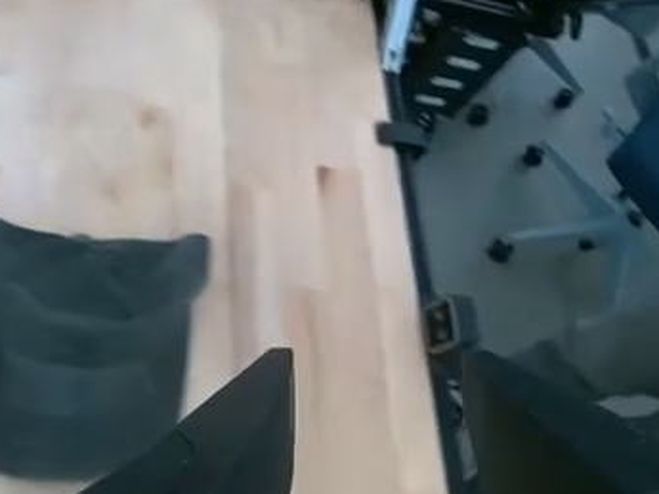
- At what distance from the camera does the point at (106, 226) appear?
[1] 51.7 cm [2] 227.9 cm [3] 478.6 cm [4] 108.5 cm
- [1] 51.7 cm
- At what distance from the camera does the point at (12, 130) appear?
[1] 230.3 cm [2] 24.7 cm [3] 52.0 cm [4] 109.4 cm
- [3] 52.0 cm
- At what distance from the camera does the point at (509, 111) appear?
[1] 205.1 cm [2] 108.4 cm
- [1] 205.1 cm
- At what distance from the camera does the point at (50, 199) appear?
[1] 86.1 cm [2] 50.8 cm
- [2] 50.8 cm
